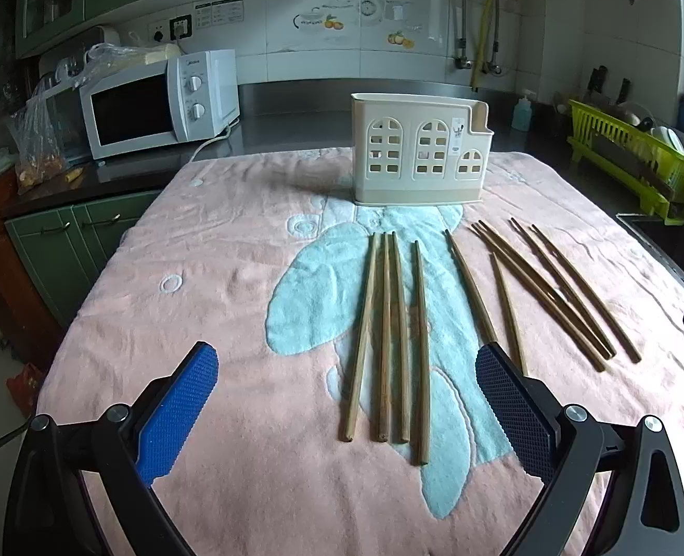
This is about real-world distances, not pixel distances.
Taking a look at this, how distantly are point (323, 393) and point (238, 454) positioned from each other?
0.074 meters

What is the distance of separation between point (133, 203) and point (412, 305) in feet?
2.310

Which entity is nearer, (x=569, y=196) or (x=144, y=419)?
(x=144, y=419)

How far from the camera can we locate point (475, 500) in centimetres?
15.0

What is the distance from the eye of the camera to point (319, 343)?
249mm

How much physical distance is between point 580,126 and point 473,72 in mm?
515

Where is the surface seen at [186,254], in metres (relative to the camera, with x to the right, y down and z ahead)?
(-0.177, -0.024, 0.336)

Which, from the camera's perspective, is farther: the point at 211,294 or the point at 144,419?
the point at 211,294

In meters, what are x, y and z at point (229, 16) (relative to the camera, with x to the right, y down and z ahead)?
(-0.395, -0.878, 0.773)

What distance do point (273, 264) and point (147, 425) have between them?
0.866ft

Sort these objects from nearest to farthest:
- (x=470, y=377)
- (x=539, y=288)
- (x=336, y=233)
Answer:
(x=470, y=377)
(x=539, y=288)
(x=336, y=233)

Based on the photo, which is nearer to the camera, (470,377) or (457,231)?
(470,377)

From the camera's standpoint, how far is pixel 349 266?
321 mm

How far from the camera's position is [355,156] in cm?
39.1

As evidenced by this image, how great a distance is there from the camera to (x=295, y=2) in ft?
2.542

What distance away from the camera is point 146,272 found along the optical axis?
31.2 centimetres

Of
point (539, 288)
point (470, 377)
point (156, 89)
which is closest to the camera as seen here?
point (470, 377)

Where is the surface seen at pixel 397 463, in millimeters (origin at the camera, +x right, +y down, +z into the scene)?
(34, 116, 175)

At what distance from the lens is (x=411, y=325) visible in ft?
0.866

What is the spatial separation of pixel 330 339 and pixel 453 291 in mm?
127

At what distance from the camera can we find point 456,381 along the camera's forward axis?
0.219m

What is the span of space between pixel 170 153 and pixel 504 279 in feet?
2.644

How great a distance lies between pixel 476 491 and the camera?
15.5cm
